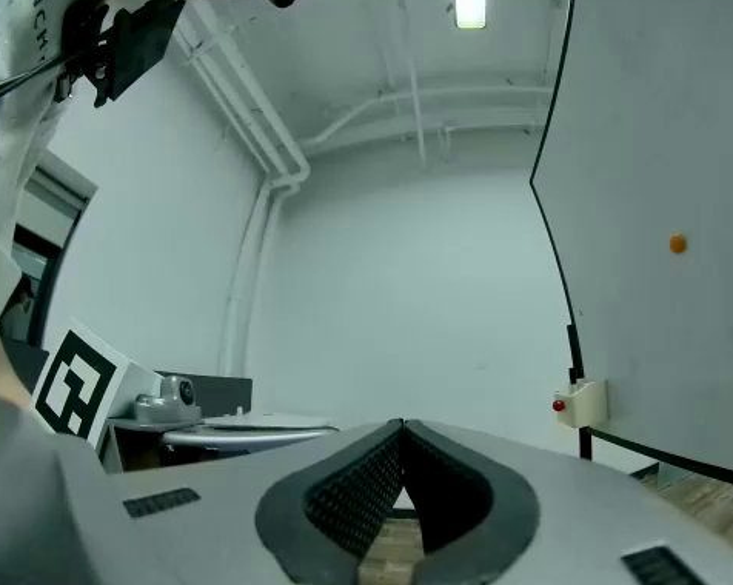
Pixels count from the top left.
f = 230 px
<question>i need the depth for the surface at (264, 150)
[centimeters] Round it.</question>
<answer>The camera is 218 centimeters from the surface at (264, 150).</answer>
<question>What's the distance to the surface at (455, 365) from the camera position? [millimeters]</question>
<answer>Approximately 1669 millimeters.</answer>
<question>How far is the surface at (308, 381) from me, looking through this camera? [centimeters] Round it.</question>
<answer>Approximately 198 centimeters.</answer>
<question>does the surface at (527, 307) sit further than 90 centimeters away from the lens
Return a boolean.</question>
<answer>true</answer>
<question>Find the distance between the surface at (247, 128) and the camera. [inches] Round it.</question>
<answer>Looks like 80 inches.</answer>
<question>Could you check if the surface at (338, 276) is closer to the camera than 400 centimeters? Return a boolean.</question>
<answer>true</answer>
